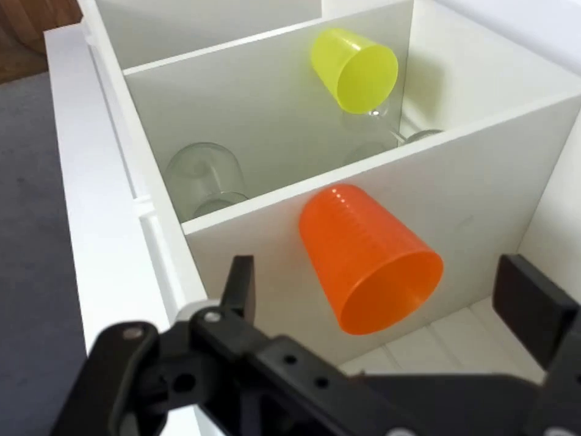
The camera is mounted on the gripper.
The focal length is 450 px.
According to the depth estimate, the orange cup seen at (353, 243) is 0.281m from the camera.
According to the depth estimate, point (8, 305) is 1.956m from the camera.
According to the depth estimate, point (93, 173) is 0.858m from the camera.
